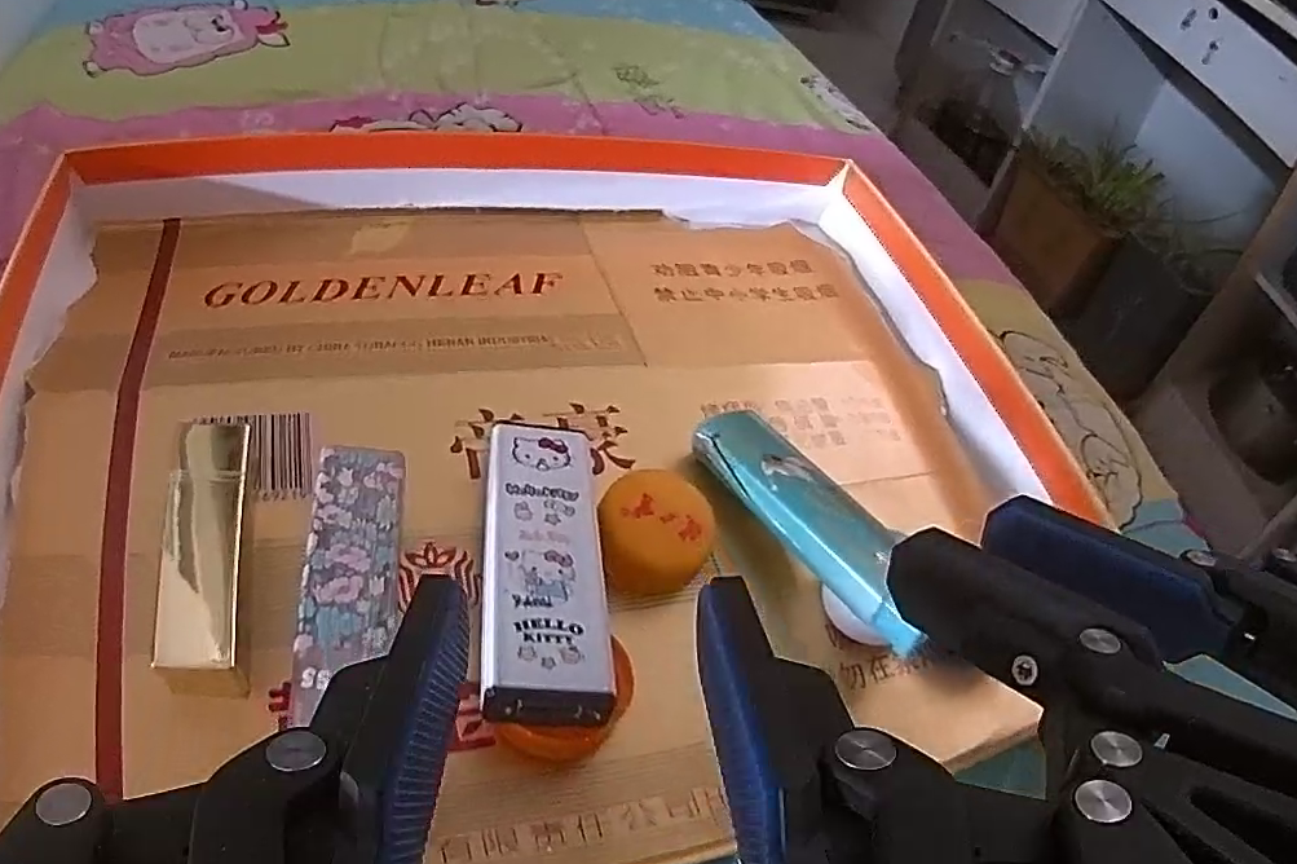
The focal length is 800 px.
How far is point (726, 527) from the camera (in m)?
0.205
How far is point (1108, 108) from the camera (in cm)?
123.2
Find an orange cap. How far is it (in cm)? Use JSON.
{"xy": [557, 732], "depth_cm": 14.7}
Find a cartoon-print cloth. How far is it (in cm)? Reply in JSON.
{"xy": [395, 48], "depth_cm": 37.6}
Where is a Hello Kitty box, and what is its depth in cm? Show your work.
Pixel: (546, 573)
Edges: (482, 580), (603, 580)
Apparent size = 603 - 482 = 121 px
Physical size ~ 2.5 cm
Depth = focal length * physical size / apparent size = 800 * 2.5 / 121 = 16.5 cm
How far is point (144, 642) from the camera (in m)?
0.151
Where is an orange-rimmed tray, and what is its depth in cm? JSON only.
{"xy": [7, 338], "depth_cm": 17.3}
